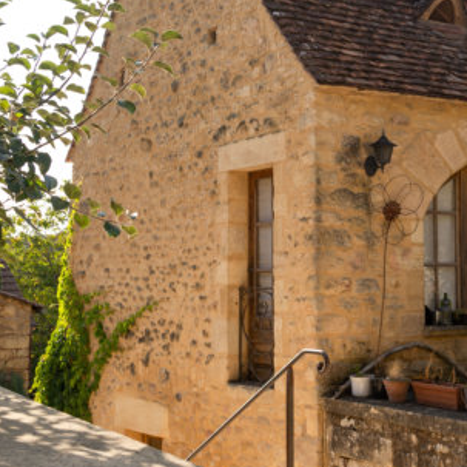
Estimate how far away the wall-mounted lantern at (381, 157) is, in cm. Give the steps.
Edges: (364, 169), (393, 142)
Actual size ≈ 31.4 cm
Apparent size = √((393 - 364)² + (169 - 142)²) = 40 px
Focal length ≈ 1000 px
Depth = focal length × actual size / apparent size = 1000 × 31.4 / 40 = 785.0 cm
